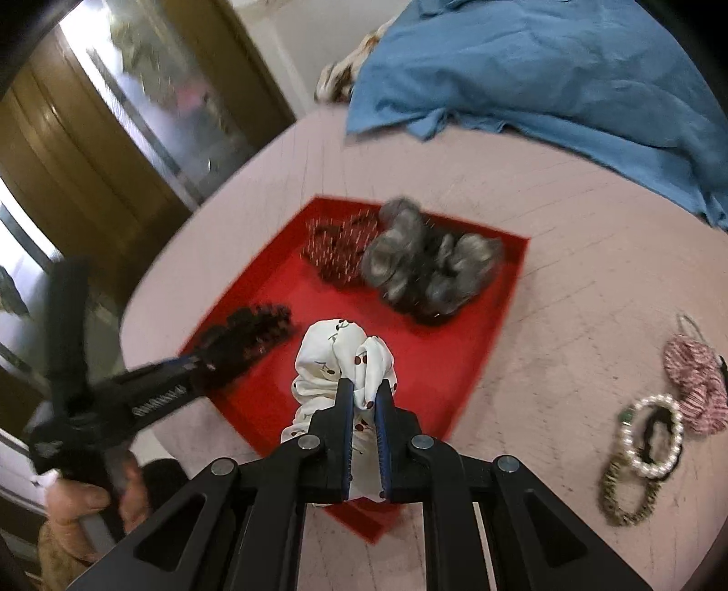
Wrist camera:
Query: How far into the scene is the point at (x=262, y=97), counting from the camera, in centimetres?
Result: ~81 cm.
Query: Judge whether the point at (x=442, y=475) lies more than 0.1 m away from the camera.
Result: Nope.
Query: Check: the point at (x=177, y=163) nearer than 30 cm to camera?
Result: Nope.
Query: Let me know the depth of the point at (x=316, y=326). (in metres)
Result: ~0.14 m.
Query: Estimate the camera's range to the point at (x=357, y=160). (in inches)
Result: ~16 in.
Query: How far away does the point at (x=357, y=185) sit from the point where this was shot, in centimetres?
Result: ~35 cm.
